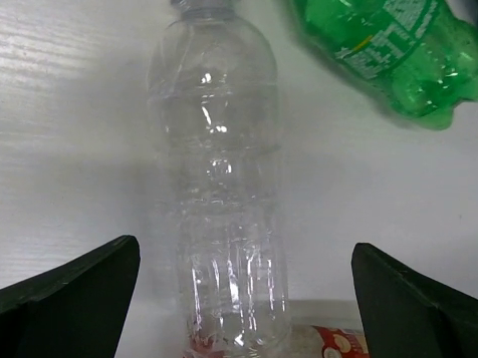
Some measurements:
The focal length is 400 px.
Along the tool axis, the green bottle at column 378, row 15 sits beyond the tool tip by 10.2cm.
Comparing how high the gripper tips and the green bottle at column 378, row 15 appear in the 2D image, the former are lower.
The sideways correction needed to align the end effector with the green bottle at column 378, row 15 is 6.0cm right.
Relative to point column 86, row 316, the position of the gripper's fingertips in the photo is higher.
